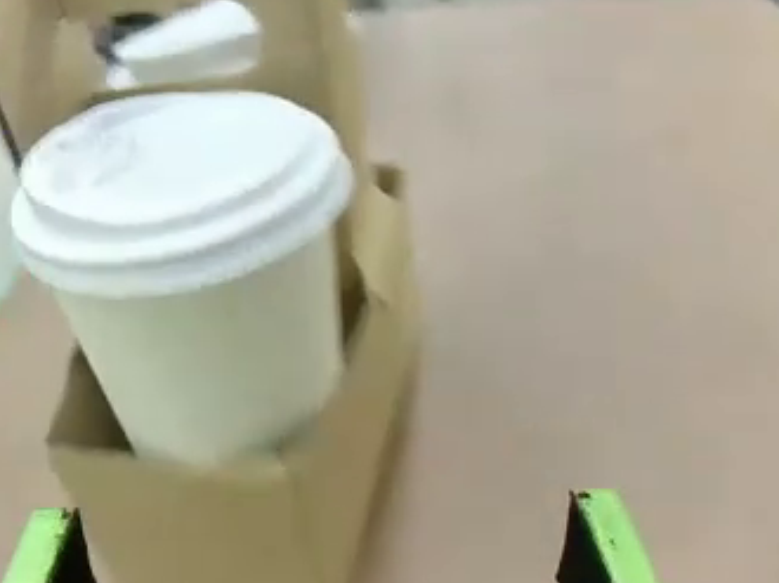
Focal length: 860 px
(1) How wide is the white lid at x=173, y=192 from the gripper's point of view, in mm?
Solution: Somewhere near 90 mm.
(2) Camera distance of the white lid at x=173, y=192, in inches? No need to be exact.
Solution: 8 in, roughly.
